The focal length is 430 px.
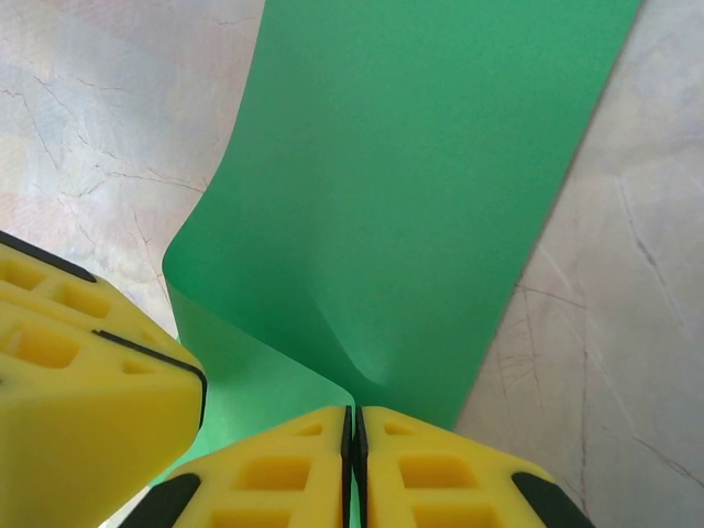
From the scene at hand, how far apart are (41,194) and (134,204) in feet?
0.28

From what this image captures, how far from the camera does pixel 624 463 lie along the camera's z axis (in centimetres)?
7.6

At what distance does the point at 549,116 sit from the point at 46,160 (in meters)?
0.23

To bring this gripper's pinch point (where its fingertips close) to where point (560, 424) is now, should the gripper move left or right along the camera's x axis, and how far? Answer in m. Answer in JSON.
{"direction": "right", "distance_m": 0.039}

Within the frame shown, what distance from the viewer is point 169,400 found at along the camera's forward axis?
7.6 cm

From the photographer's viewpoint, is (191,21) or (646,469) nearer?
(646,469)

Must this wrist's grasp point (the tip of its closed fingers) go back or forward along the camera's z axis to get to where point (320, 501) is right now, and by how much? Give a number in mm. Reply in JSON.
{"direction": "back", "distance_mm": 37}

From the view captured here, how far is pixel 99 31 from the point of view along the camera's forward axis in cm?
18.1

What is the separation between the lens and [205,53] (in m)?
0.14

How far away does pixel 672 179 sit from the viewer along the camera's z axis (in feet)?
0.24

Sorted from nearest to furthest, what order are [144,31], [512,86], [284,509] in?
[284,509] < [512,86] < [144,31]

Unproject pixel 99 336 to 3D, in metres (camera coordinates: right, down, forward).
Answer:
(-0.045, 0.013, 0.078)

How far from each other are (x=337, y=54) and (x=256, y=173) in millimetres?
40

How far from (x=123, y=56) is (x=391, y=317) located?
153 mm

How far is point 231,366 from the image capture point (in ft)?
0.43

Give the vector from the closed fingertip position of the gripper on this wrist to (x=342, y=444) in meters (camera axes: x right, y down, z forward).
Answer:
(-0.002, -0.005, -0.020)

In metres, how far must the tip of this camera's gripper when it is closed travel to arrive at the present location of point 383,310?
0.03

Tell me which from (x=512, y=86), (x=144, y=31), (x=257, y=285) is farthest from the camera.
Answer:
(x=144, y=31)

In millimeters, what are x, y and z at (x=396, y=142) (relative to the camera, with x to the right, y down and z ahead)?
(12, -29, 101)

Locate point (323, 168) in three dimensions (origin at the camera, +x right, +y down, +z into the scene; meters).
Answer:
(-0.006, -0.025, 0.113)

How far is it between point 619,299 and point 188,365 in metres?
0.08

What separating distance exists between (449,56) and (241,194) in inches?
2.74

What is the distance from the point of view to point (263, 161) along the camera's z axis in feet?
0.41

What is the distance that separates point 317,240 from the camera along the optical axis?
4.48 inches

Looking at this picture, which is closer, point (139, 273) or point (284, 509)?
point (284, 509)

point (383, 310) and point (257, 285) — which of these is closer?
point (383, 310)

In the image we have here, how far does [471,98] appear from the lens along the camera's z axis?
91 millimetres
